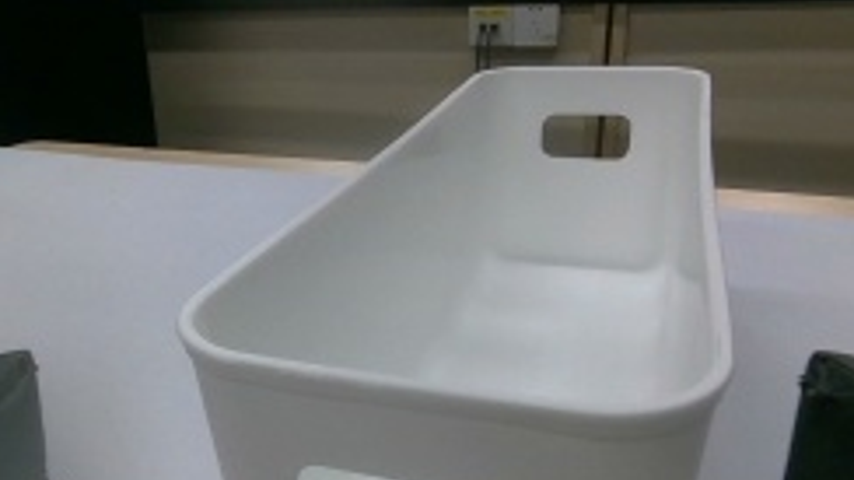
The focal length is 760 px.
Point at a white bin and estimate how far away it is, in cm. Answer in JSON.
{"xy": [460, 352], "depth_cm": 31.4}
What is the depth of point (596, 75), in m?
0.340
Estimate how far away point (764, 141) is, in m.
1.408
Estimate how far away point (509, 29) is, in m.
1.450
